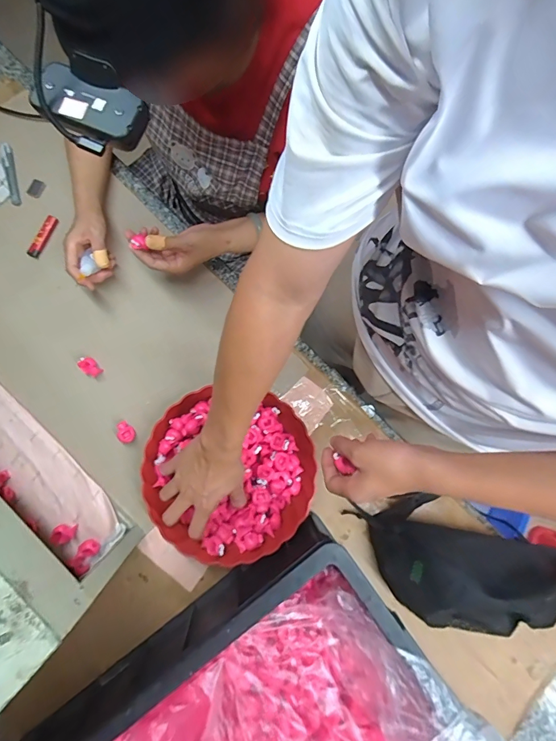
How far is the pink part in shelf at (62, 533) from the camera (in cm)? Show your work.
Edges: (50, 534), (76, 534)
Real span ≈ 3.9 cm
Apparent span = 76 − 50 = 26 px
Focal length ≈ 400 px
Depth = focal length × real span / apparent span = 400 × 3.9 / 26 = 60.0 cm
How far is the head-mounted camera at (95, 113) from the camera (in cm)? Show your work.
Edges: (41, 82), (147, 126)
Real span ≈ 10.4 cm
Apparent span = √((147 − 41)² + (126 − 82)²) = 115 px
Depth = focal length × real span / apparent span = 400 × 10.4 / 115 = 36.2 cm
